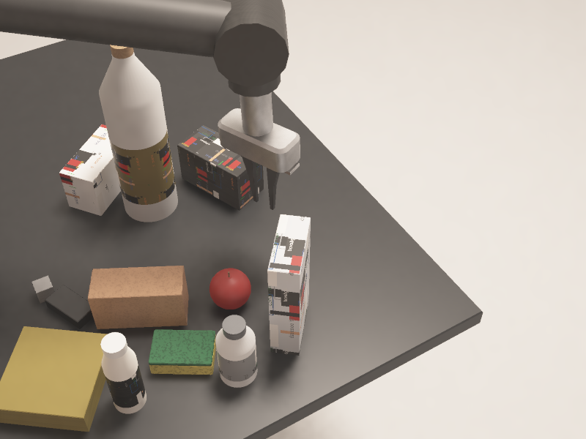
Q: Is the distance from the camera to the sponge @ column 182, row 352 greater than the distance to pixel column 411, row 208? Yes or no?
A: no
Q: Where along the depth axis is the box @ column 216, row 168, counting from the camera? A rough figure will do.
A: Maybe 123cm.
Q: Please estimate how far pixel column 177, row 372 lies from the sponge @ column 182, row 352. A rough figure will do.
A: They're about 3cm apart.
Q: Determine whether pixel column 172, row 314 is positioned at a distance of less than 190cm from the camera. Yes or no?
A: yes
